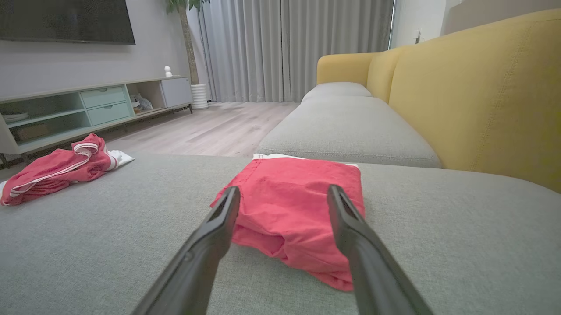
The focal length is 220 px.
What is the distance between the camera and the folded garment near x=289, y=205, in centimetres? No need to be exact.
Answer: 24 cm.
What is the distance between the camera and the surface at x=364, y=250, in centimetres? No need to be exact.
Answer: 7 cm.
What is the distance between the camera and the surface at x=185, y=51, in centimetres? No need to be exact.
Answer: 327 cm.
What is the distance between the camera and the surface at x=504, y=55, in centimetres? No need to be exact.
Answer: 44 cm.
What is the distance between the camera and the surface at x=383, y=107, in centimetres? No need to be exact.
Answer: 110 cm.
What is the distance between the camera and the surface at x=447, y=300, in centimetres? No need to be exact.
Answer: 18 cm.
